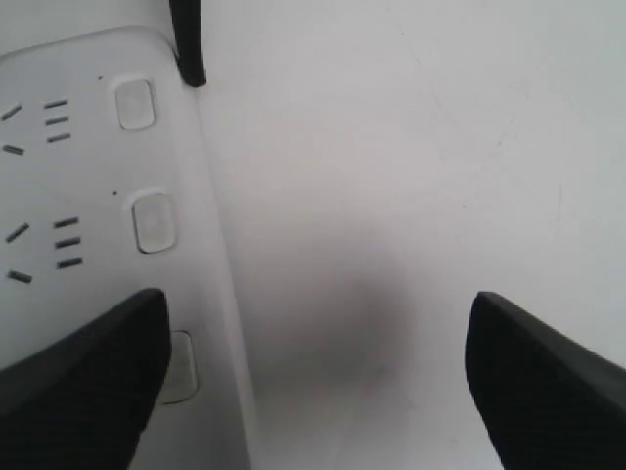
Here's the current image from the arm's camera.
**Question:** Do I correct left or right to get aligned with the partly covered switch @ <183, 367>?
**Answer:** left

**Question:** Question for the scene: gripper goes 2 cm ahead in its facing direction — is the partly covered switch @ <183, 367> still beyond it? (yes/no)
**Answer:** no

